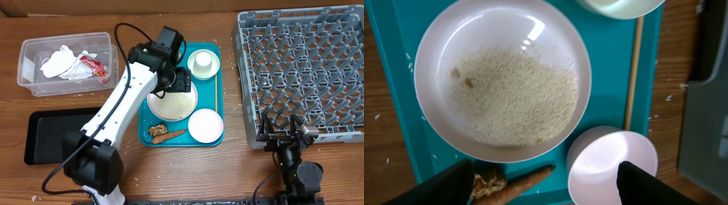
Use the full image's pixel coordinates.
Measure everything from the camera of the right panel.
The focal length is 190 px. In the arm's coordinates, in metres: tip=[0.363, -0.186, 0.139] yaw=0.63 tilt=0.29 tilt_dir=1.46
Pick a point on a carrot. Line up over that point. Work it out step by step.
Carrot: at (529, 182)
Going straight down, the gripper lands at: (523, 104)
Offset right in the picture ≈ 0.005 m
Offset up in the picture ≈ -0.105 m
Picture right, in the arm's axes = (cos(yaw), sin(yaw)) = (cos(0.63), sin(0.63)) = (0.808, 0.589)
Picture up, in the arm's axes = (-sin(yaw), cos(yaw)) = (-0.589, 0.808)
Move = offset right × picture right + offset up × picture up = 0.005 × (0.808, 0.589) + (-0.105) × (-0.589, 0.808) = (0.066, -0.082) m
New position = tip + move = (0.363, -0.186) + (0.066, -0.082) = (0.429, -0.268) m
Length of the move = √(0.066² + (-0.082)²) = 0.105 m
Already lined up (within 0.02 m)? 0.105 ≥ 0.02, so no
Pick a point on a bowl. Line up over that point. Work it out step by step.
Bowl: at (611, 166)
Going straight down, the gripper lands at: (523, 104)
Offset right in the picture ≈ 0.126 m
Offset up in the picture ≈ -0.098 m
Picture right, in the arm's axes = (cos(yaw), sin(yaw)) = (cos(0.63), sin(0.63)) = (0.808, 0.589)
Picture up, in the arm's axes = (-sin(yaw), cos(yaw)) = (-0.589, 0.808)
Move = offset right × picture right + offset up × picture up = 0.126 × (0.808, 0.589) + (-0.098) × (-0.589, 0.808) = (0.160, -0.005) m
New position = tip + move = (0.363, -0.186) + (0.160, -0.005) = (0.523, -0.191) m
Length of the move = √(0.160² + (-0.005)²) = 0.160 m
Already lined up (within 0.02 m)? 0.160 ≥ 0.02, so no
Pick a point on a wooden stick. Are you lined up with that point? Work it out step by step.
Wooden stick: at (634, 74)
Going straight down, the gripper lands at: (523, 104)
Offset right in the picture ≈ 0.146 m
Offset up in the picture ≈ 0.035 m
Picture right, in the arm's axes = (cos(yaw), sin(yaw)) = (cos(0.63), sin(0.63)) = (0.808, 0.589)
Picture up, in the arm's axes = (-sin(yaw), cos(yaw)) = (-0.589, 0.808)
Move = offset right × picture right + offset up × picture up = 0.146 × (0.808, 0.589) + 0.035 × (-0.589, 0.808) = (0.097, 0.114) m
New position = tip + move = (0.363, -0.186) + (0.097, 0.114) = (0.460, -0.072) m
Length of the move = √(0.097² + 0.114²) = 0.150 m
Lined up (within 0.02 m)? 0.150 ≥ 0.02, so no
